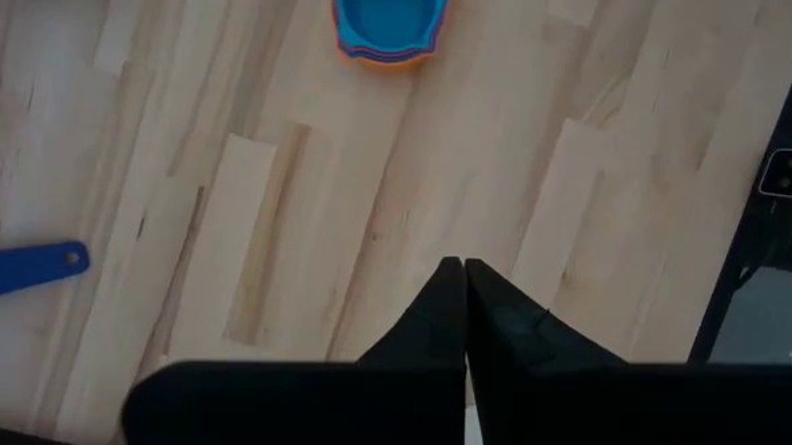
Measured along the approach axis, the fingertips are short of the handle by 0.217 m.
